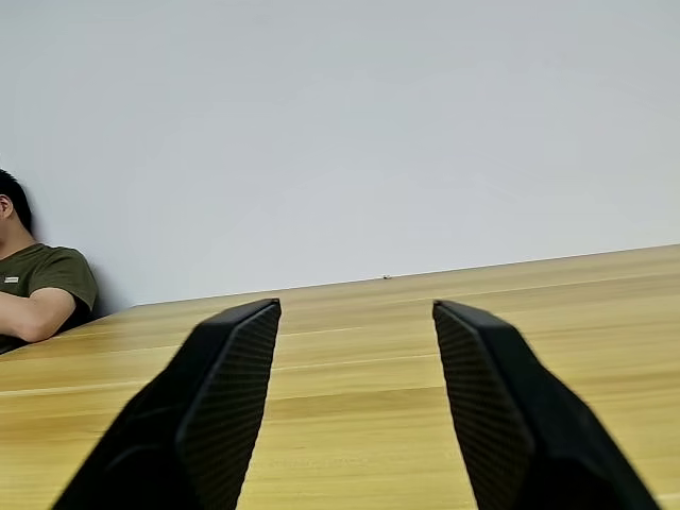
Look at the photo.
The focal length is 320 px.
Q1. Estimate the distance that separates point <216, 349> and point <218, 447>. [centimeters]
A1. Estimated: 1.9 cm.

Q2. Say the depth of point <216, 349>. [centimeters]
A2. About 6.5 cm.

Q3. Any idea how far point <33, 494> is from point <388, 419>? [centimeters]
A3. They're about 25.6 cm apart.

Q4. Quick one: point <218, 447> nearer the lens than point <355, 315>? Reply YES or NO.
A4. YES

Q5. Could you estimate how far point <33, 494> is from the camera? [centimeters]
A5. About 21.4 cm.

Q6. Which one's nearer, point <204, 373> or point <388, 419>?
A6. Point <204, 373> is the nearer one.

